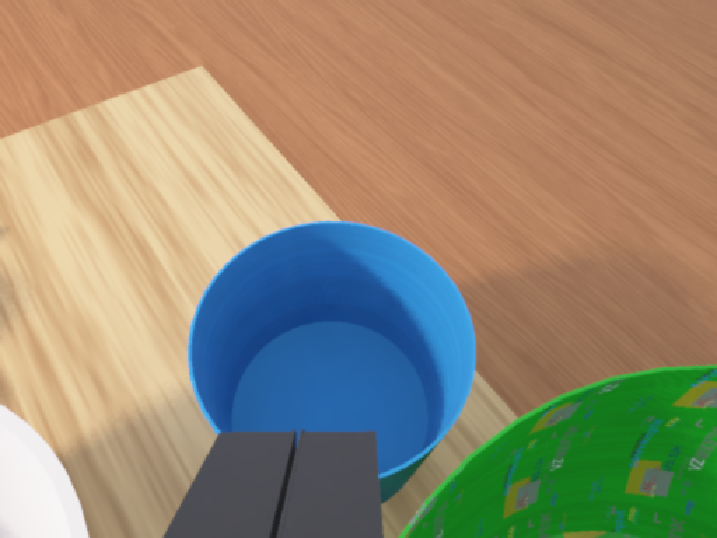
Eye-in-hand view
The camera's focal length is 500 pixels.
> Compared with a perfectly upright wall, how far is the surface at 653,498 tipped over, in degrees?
28
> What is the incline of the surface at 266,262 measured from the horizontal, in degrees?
90
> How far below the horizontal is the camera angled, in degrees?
57
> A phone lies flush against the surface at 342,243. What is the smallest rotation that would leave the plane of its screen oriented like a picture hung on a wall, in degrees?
1
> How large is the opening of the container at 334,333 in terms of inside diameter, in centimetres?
9.1
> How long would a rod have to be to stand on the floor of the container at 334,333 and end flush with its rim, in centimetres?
7.9
